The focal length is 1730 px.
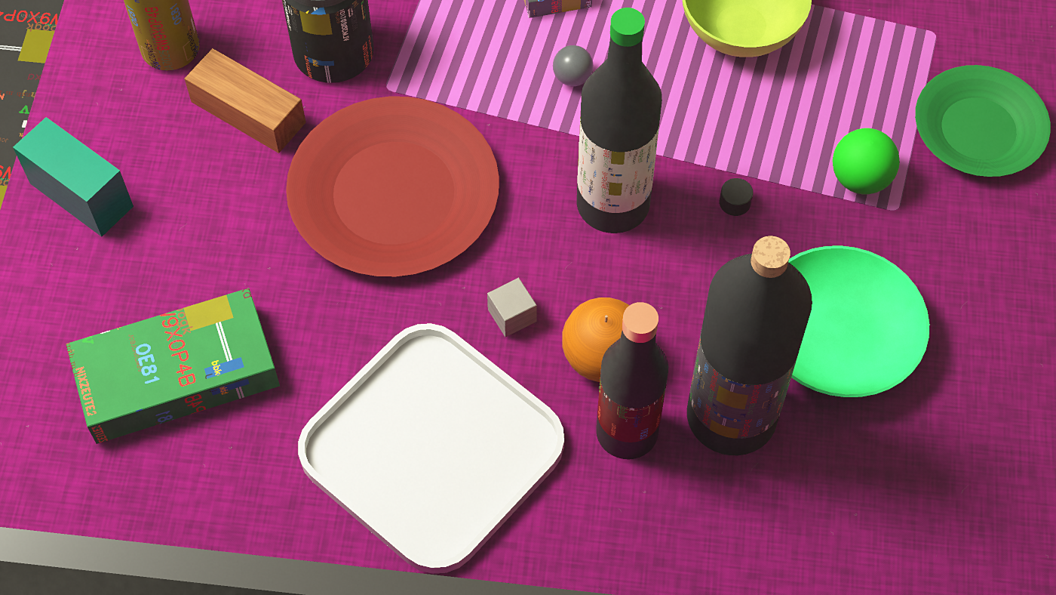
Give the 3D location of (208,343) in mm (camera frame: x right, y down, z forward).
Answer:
(-307, 45, 1666)

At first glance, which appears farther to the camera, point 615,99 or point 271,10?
point 271,10

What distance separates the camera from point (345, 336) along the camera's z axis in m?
1.72

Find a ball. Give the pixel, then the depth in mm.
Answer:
(866,161), 1739 mm

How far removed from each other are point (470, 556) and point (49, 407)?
17.26 inches

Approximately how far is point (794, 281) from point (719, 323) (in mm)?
73

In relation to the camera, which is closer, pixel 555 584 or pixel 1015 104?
pixel 555 584

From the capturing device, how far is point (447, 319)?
172.4cm

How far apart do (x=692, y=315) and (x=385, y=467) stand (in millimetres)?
341

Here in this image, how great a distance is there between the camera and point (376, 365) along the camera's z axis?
168.8 centimetres

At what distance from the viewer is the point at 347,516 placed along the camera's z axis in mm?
1625

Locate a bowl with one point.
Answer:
(858, 323)

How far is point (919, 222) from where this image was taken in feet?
5.83

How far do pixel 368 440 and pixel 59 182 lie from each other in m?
0.41

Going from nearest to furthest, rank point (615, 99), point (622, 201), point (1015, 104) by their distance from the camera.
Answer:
point (615, 99), point (622, 201), point (1015, 104)

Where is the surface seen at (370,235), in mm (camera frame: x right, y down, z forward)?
(-160, -63, 1766)

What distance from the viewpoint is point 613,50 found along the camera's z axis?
1.55 m

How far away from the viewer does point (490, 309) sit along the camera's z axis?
1716mm

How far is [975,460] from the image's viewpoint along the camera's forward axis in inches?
65.01
